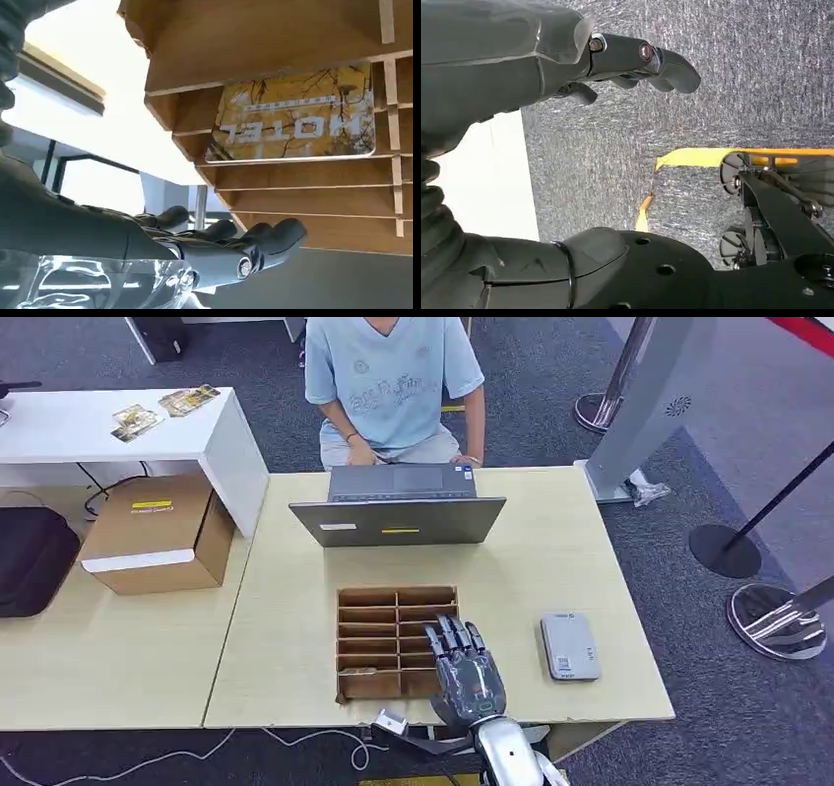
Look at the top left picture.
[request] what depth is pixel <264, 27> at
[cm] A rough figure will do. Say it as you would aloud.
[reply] twelve centimetres
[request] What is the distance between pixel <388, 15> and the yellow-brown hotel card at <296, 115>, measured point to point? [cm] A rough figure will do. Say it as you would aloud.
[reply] four centimetres
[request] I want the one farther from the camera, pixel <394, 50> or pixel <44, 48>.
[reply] pixel <44, 48>
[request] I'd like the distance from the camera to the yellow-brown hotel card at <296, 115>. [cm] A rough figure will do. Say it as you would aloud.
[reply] ten centimetres
